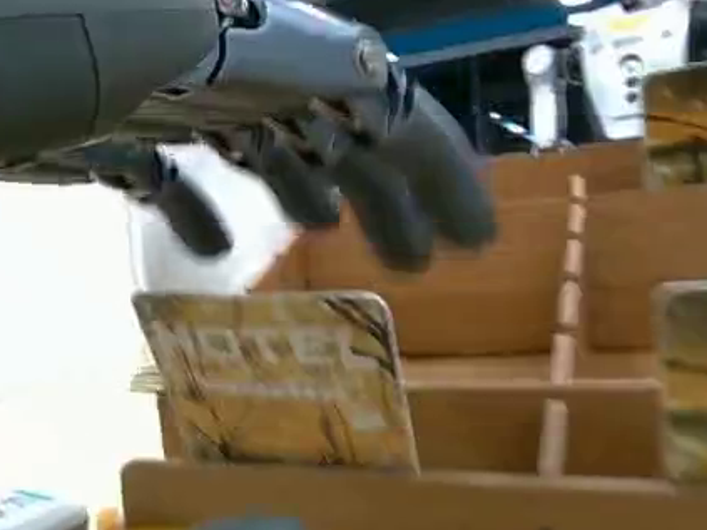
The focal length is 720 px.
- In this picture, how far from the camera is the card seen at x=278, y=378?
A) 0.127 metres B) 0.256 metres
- A
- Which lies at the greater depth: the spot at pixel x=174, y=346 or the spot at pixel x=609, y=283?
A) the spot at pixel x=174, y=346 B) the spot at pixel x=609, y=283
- B
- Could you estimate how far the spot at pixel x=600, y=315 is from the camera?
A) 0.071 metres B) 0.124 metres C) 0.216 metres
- C
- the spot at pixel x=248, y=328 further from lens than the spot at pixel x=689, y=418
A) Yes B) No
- A
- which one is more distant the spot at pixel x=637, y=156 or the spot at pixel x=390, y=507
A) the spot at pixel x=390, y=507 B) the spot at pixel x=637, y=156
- B
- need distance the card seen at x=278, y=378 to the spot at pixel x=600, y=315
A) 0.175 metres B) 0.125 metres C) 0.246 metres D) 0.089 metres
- B
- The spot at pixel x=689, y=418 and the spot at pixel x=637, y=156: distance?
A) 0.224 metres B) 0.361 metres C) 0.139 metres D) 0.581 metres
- C
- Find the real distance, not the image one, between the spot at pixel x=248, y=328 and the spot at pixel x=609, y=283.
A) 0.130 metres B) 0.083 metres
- A
